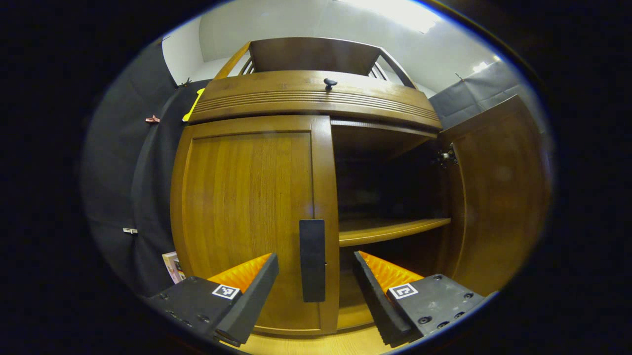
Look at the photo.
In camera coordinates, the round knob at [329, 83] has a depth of 237 mm.
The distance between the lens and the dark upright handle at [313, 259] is 157 mm.
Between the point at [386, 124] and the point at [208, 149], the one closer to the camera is the point at [208, 149].
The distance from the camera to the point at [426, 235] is 319 mm.
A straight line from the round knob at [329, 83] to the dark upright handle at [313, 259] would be 313 mm long.
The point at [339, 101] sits 243 mm from the camera.
